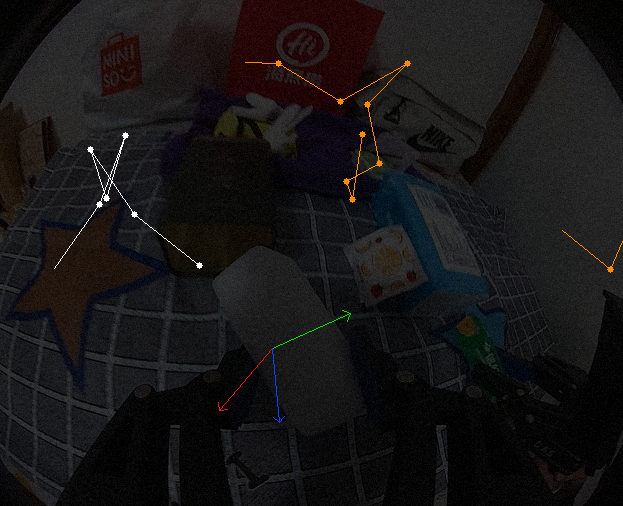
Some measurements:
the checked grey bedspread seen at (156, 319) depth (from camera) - 14.6 centimetres
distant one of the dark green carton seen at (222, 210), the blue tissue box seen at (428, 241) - The blue tissue box
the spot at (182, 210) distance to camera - 13.1 centimetres
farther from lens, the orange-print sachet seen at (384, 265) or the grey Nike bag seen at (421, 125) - The grey Nike bag
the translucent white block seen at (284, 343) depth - 9.1 centimetres
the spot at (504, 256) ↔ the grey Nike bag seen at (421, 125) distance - 30.9 centimetres
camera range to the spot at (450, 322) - 22.3 centimetres
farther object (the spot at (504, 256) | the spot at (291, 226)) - The spot at (504, 256)
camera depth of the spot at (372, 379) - 8.0 centimetres
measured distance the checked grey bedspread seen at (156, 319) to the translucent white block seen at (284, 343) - 11.5 centimetres
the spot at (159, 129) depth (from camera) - 27.3 centimetres
